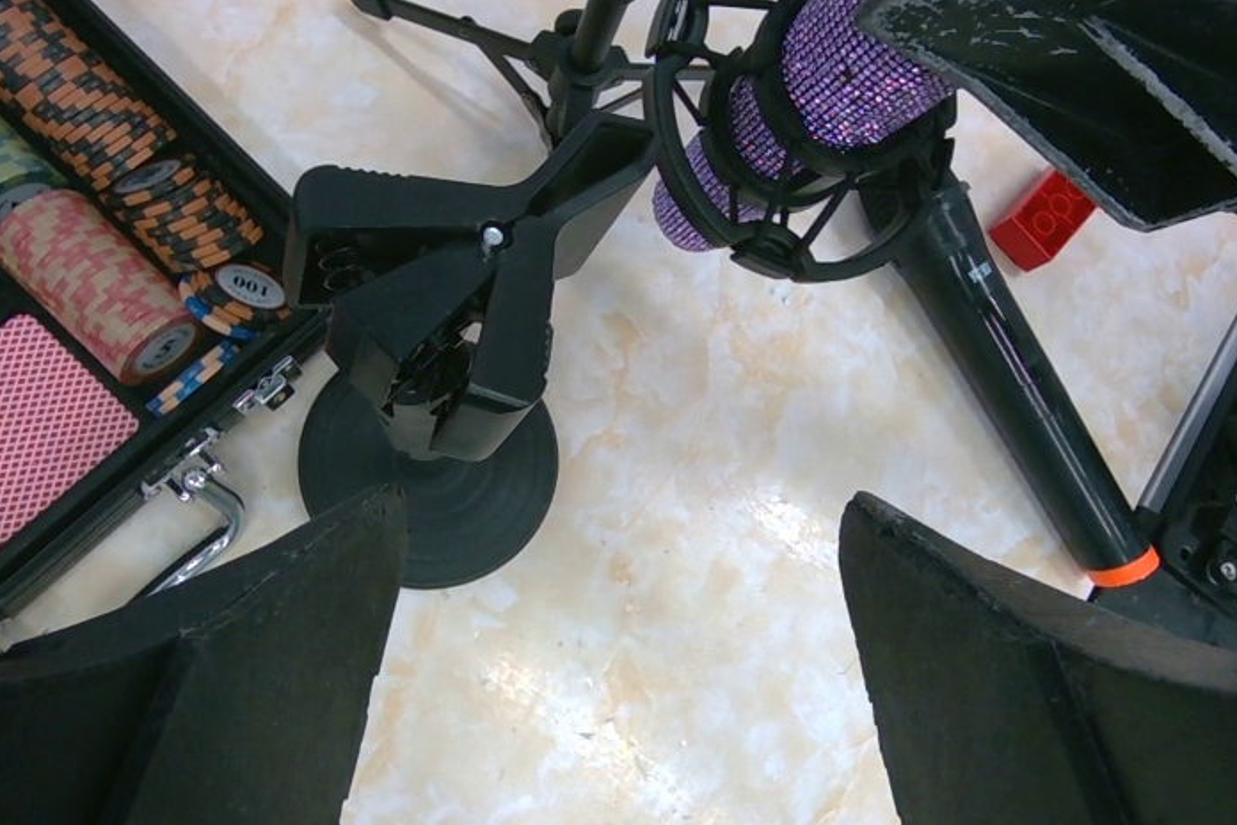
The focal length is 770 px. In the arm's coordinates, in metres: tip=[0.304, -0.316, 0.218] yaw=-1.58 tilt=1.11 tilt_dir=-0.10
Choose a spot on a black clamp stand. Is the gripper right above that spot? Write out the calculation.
Black clamp stand: at (432, 256)
Spot straight below the gripper: (530, 557)
Offset right in the image ≈ -0.035 m
Offset up in the image ≈ 0.039 m
Image right, in the arm's axes = (cos(yaw), sin(yaw)) = (cos(-1.58), sin(-1.58)) = (-0.009, -1.000)
Image up, in the arm's axes = (-sin(yaw), cos(yaw)) = (1.000, -0.009)
Move = offset right × image right + offset up × image up = -0.035 × (-0.009, -1.000) + 0.039 × (1.000, -0.009) = (0.039, 0.035) m
Goal = tip + move = (0.304, -0.316) + (0.039, 0.035) = (0.343, -0.281) m
Length of the move = √(0.039² + 0.035²) = 0.052 m
Lined up (within 0.02 m)? 0.052 ≥ 0.02, so no
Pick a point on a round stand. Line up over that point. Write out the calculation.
Round stand: at (478, 502)
Spot straight below the gripper: (530, 557)
Offset right in the image ≈ -0.024 m
Offset up in the image ≈ 0.022 m
Image right, in the arm's axes = (cos(yaw), sin(yaw)) = (cos(-1.58), sin(-1.58)) = (-0.009, -1.000)
Image up, in the arm's axes = (-sin(yaw), cos(yaw)) = (1.000, -0.009)
Move = offset right × image right + offset up × image up = -0.024 × (-0.009, -1.000) + 0.022 × (1.000, -0.009) = (0.022, 0.024) m
Goal = tip + move = (0.304, -0.316) + (0.022, 0.024) = (0.326, -0.292) m
Length of the move = √(0.022² + 0.024²) = 0.033 m
Lined up to begin with (within 0.02 m)? 0.033 ≥ 0.02, so no
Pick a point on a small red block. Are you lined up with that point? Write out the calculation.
Small red block: at (1049, 212)
Spot straight below the gripper: (530, 557)
Offset right in the image ≈ 0.272 m
Offset up in the image ≈ 0.186 m
Image right, in the arm's axes = (cos(yaw), sin(yaw)) = (cos(-1.58), sin(-1.58)) = (-0.009, -1.000)
Image up, in the arm's axes = (-sin(yaw), cos(yaw)) = (1.000, -0.009)
Move = offset right × image right + offset up × image up = 0.272 × (-0.009, -1.000) + 0.186 × (1.000, -0.009) = (0.184, -0.274) m
Goal = tip + move = (0.304, -0.316) + (0.184, -0.274) = (0.488, -0.590) m
Length of the move = √(0.184² + (-0.274)²) = 0.330 m
Lined up (within 0.02 m)? 0.330 ≥ 0.02, so no
